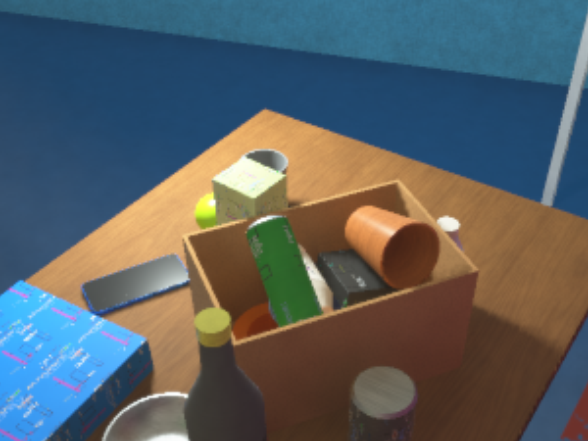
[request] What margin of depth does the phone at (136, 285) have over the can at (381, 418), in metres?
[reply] Estimated 0.318 metres.
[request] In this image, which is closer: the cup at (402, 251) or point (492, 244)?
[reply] That's the cup at (402, 251).
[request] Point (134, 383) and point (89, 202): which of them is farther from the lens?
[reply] Point (89, 202) is further.
